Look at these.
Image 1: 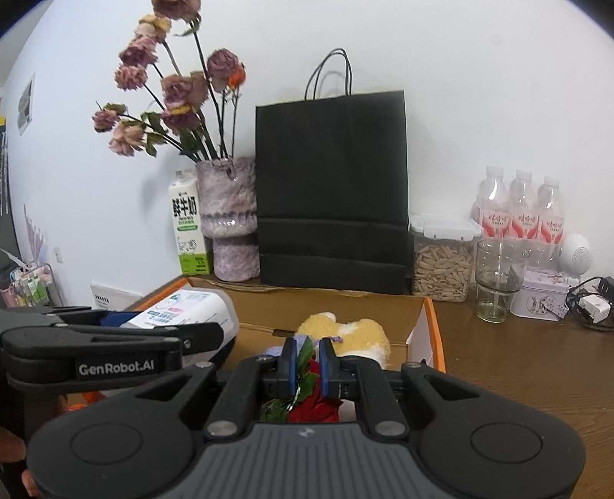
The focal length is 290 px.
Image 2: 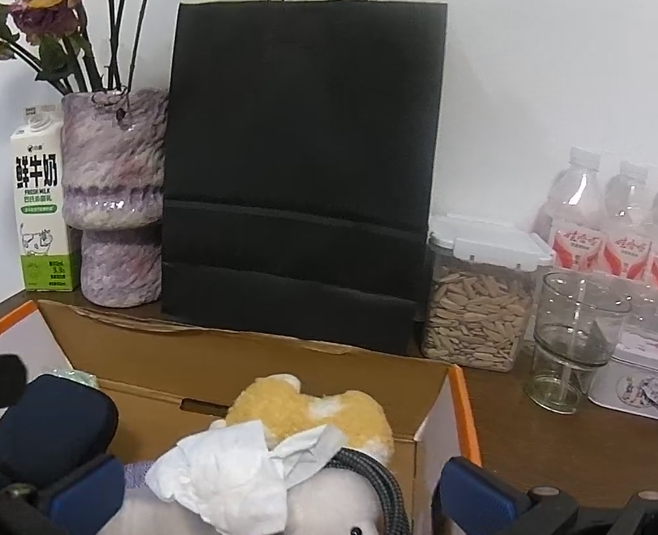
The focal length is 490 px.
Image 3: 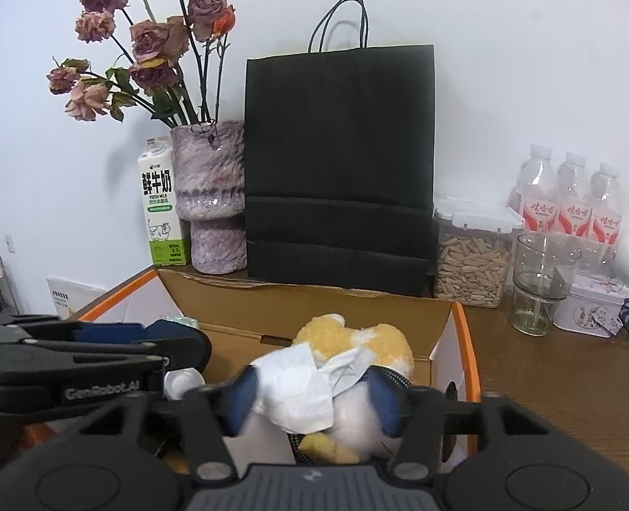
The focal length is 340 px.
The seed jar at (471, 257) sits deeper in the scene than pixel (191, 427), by 13 inches.
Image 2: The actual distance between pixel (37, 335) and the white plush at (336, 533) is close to 11 inches.
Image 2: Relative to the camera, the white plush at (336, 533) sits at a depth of 8 inches.
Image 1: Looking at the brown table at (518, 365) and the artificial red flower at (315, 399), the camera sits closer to the artificial red flower.
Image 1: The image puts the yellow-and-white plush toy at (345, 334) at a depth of 11 inches.
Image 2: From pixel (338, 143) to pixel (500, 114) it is 8 inches.
